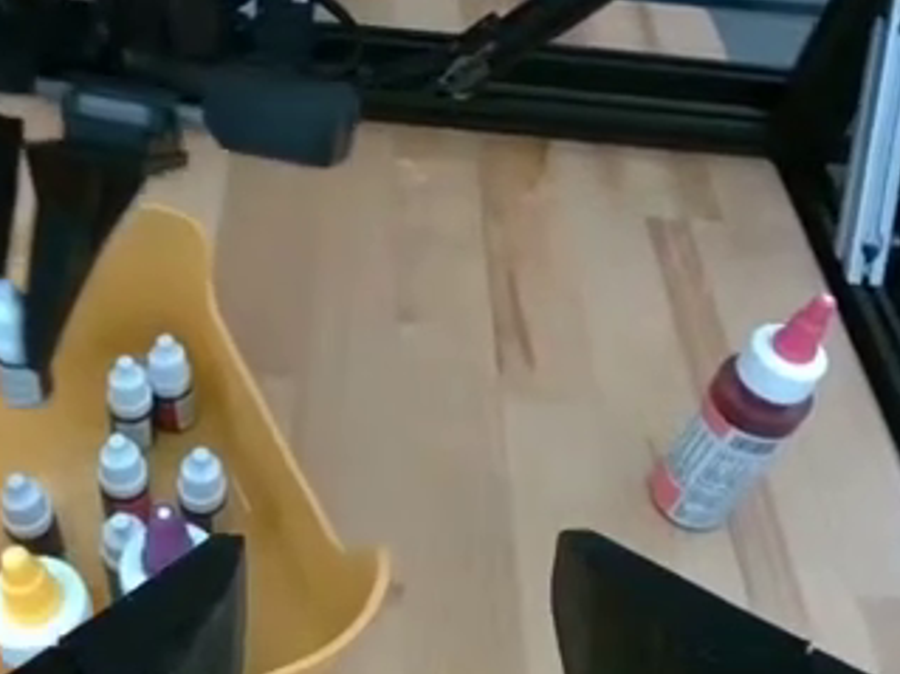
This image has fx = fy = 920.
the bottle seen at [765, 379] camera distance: 32.0 centimetres.
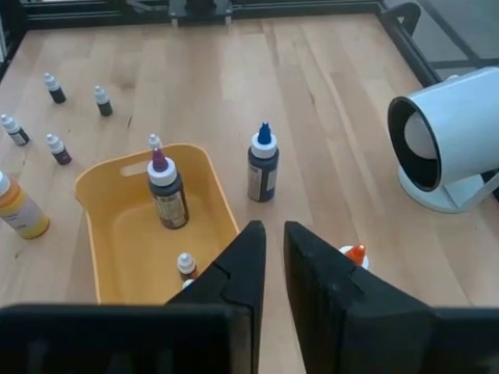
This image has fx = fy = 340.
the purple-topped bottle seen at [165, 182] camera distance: 33.5 centimetres.
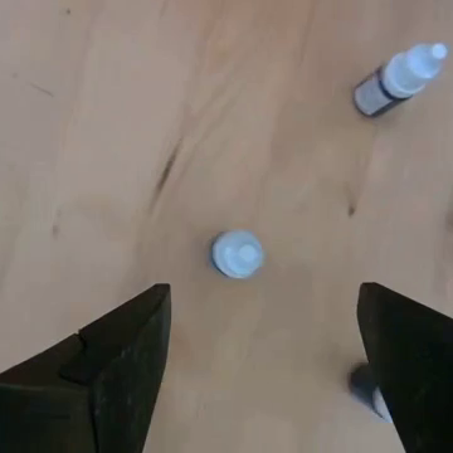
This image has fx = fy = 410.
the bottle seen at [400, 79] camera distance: 16.5 centimetres.
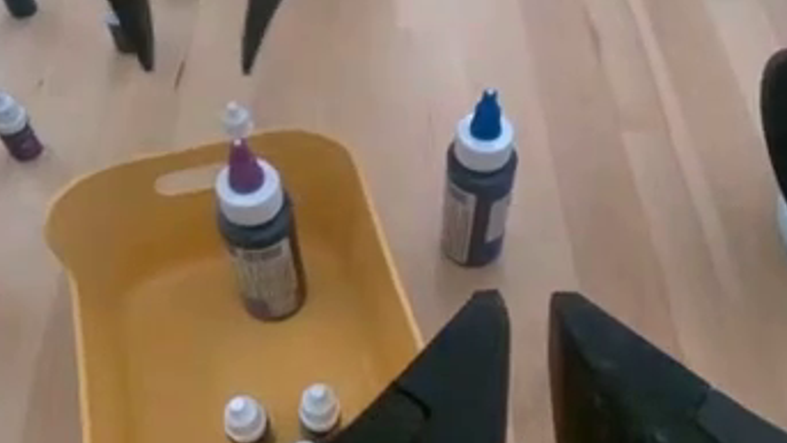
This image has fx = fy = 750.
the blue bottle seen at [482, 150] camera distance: 34.8 centimetres.
